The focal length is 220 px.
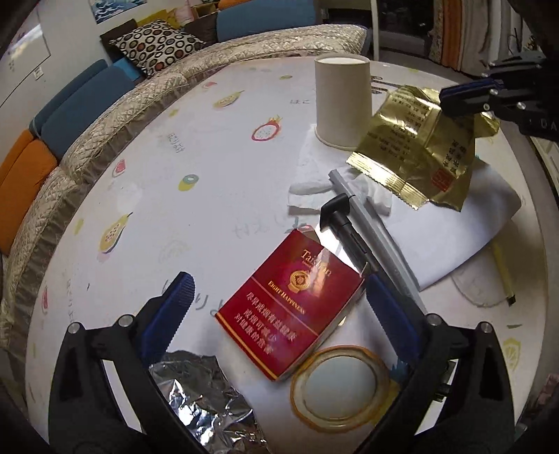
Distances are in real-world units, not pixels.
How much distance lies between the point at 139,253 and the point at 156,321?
152 millimetres

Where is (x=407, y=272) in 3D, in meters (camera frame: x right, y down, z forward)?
(0.093, 0.040, 0.136)

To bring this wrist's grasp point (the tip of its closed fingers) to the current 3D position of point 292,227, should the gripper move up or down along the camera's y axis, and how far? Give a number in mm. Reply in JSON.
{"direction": "up", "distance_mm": 27}

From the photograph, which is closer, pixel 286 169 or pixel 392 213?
pixel 392 213

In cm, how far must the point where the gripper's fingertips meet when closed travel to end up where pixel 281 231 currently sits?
4.7

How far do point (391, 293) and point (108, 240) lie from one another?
293 mm

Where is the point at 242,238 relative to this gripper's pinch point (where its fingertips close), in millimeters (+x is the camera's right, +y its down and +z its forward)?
(-31, -19, 44)

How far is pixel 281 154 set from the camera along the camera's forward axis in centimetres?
22.3

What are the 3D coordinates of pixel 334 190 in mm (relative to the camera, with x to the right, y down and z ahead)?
(46, -24, 180)

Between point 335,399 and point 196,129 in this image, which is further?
point 196,129

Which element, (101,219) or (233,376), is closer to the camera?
(233,376)

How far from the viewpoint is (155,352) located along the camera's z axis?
62 mm

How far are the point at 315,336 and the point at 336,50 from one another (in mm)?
854

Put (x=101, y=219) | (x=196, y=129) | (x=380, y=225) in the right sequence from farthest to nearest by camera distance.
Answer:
(x=196, y=129) → (x=101, y=219) → (x=380, y=225)

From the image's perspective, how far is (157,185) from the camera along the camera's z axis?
24.0 cm

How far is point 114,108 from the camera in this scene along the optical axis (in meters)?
0.756

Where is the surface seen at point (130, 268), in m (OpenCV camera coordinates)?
(-0.154, 0.051, 0.177)

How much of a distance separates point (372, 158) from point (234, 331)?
0.537ft

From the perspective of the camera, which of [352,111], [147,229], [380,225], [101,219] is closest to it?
[380,225]

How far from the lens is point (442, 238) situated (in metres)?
0.139

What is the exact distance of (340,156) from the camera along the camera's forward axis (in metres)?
0.202

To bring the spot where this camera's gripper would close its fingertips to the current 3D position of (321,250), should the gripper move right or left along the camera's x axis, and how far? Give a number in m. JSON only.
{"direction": "right", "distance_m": 0.023}

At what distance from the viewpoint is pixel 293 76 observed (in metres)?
0.356

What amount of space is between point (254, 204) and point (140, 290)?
137 millimetres

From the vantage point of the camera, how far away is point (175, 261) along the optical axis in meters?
0.173

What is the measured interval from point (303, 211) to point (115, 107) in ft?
3.929

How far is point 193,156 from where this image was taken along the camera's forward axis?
0.254 m
